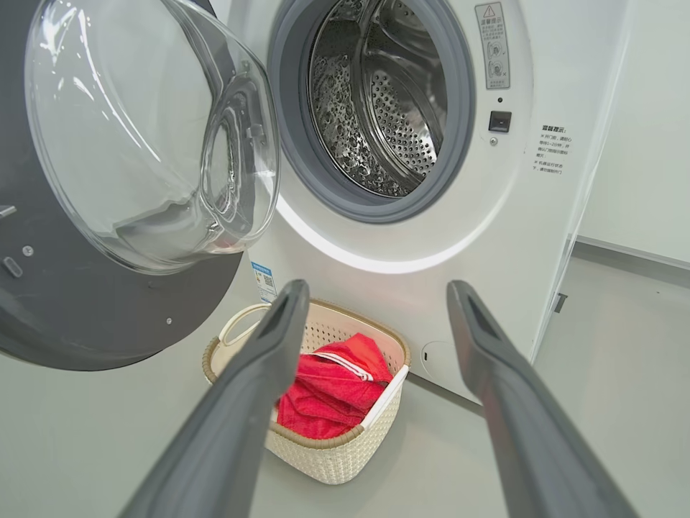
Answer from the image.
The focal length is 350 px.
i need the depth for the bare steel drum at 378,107 20.0 inches
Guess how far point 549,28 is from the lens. 12.1 inches
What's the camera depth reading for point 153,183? 12.3 inches
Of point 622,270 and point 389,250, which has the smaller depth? Point 389,250
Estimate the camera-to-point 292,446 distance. 16.6 inches
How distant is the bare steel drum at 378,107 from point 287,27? 6.0 inches
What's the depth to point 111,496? 18.9 inches
